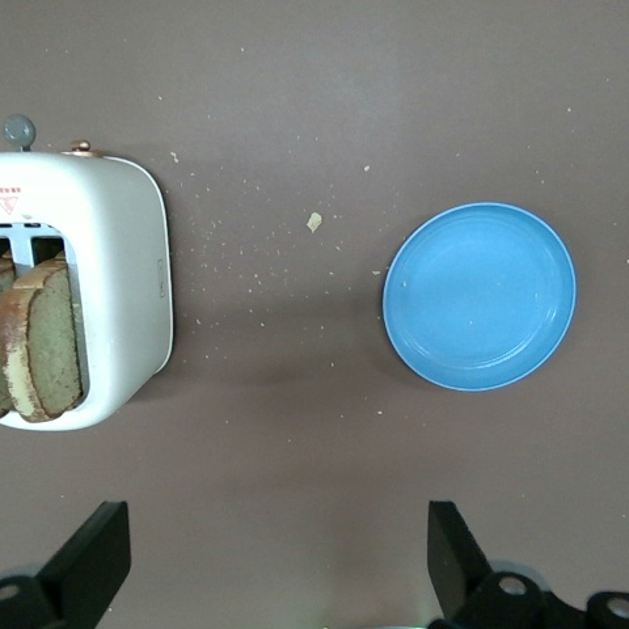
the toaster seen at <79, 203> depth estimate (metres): 0.373
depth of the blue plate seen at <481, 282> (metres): 0.536
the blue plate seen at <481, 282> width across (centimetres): 19.6
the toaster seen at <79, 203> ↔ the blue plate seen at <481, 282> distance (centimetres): 39.0
